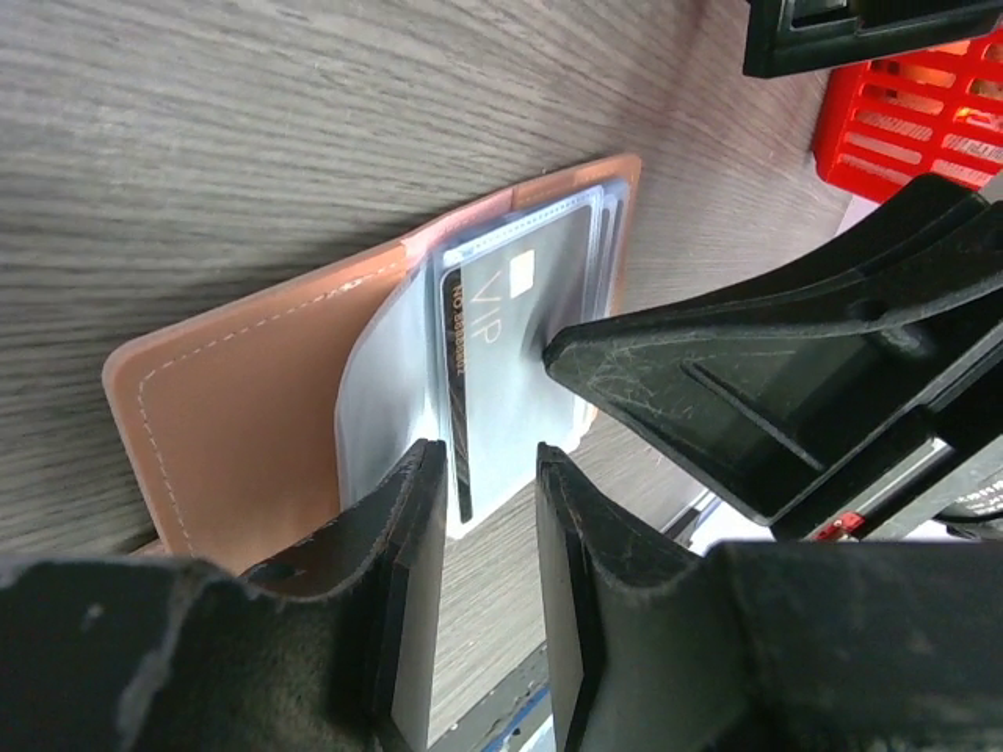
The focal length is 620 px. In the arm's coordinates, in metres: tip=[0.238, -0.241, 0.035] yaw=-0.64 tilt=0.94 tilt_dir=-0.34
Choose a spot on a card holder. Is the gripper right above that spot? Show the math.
Card holder: at (221, 398)
Going straight down, the gripper lands at: (439, 427)
Offset right in the picture ≈ -0.049 m
Offset up in the picture ≈ 0.037 m
Picture right, in the arm's axes = (cos(yaw), sin(yaw)) = (cos(-0.64), sin(-0.64)) = (0.802, -0.597)
Picture up, in the arm's axes = (-sin(yaw), cos(yaw)) = (0.597, 0.802)
Move = offset right × picture right + offset up × picture up = -0.049 × (0.802, -0.597) + 0.037 × (0.597, 0.802) = (-0.017, 0.059) m
Target = tip + move = (0.238, -0.241) + (-0.017, 0.059) = (0.221, -0.182) m
Length of the move = √((-0.017)² + 0.059²) = 0.061 m
Lined up (within 0.02 m)? 0.061 ≥ 0.02, so no
